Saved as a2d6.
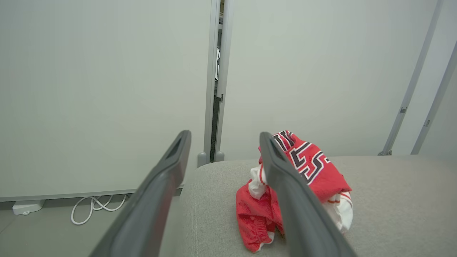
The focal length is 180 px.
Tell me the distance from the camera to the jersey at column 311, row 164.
~0.243 meters
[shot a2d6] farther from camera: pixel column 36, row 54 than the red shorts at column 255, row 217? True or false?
true
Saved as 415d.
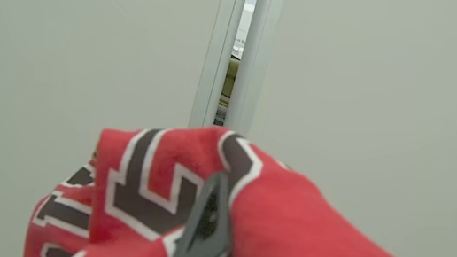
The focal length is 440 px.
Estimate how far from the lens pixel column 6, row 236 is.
~0.512 meters
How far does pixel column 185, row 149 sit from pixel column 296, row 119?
~0.494 meters
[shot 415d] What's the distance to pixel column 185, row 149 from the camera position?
~0.106 meters
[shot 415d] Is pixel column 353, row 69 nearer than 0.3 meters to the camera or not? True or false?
false
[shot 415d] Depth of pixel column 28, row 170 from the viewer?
~0.521 meters
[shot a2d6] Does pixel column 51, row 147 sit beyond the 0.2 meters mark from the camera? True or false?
true
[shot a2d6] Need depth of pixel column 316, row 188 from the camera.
~0.215 meters
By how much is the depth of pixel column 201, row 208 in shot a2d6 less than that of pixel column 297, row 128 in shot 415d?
0.238 meters
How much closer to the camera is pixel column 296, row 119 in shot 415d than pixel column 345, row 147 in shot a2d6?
0.389 meters
